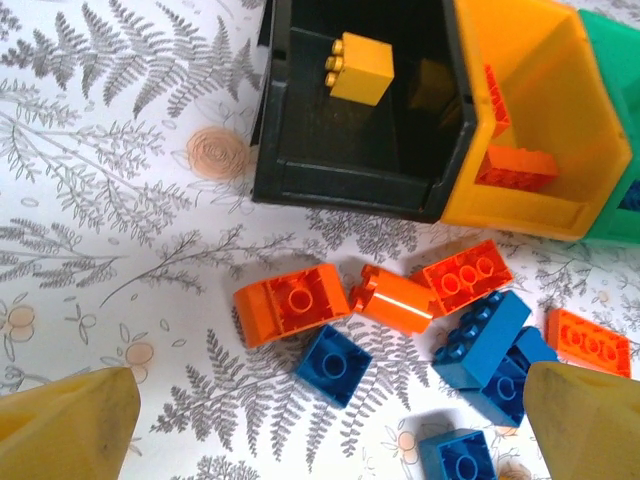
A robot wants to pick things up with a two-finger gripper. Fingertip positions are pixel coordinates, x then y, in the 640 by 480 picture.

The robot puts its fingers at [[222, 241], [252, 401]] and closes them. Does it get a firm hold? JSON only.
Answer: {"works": false, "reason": "off_balance"}

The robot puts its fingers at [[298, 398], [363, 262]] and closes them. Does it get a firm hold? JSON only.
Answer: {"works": true}

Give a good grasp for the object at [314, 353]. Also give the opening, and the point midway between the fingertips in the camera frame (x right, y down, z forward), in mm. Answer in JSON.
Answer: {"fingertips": [[309, 258], [368, 392]], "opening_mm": 84, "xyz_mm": [8, 48, 228]}

